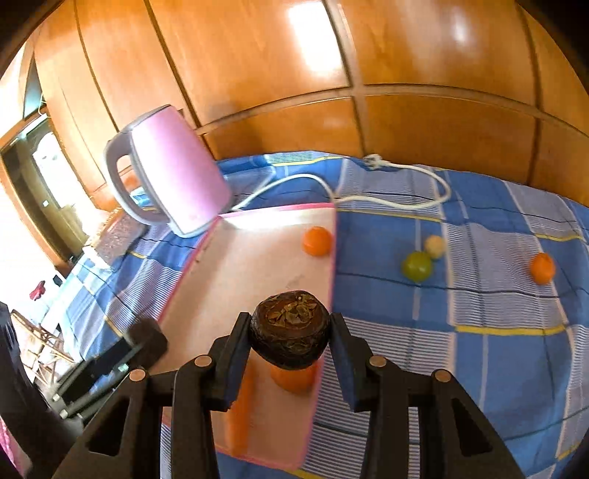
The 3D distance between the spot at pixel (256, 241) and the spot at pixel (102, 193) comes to 119.5 centimetres.
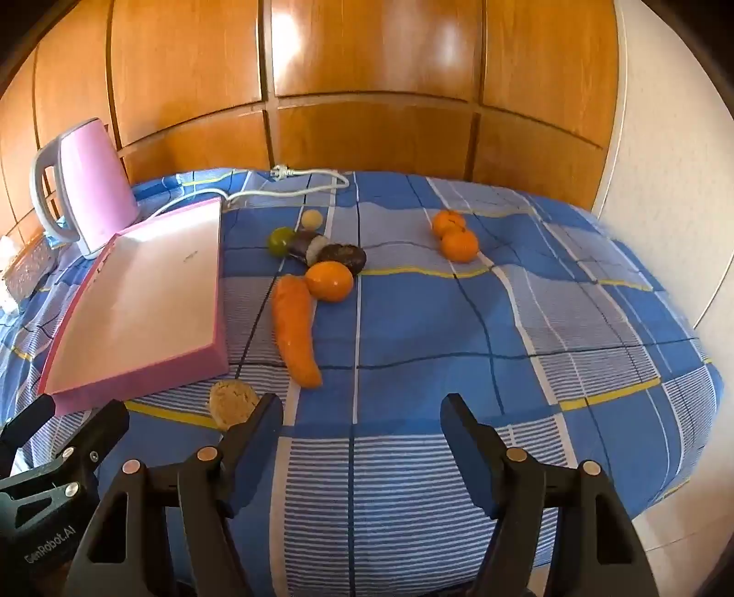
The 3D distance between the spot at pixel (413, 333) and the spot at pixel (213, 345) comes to 14.0 centimetres.
